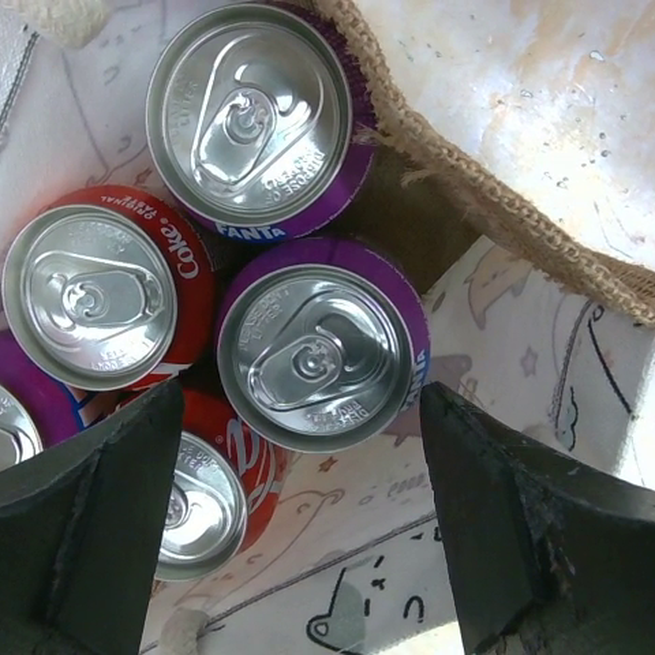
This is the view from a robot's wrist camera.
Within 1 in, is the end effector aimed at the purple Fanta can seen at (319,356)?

yes

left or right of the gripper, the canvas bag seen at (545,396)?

right

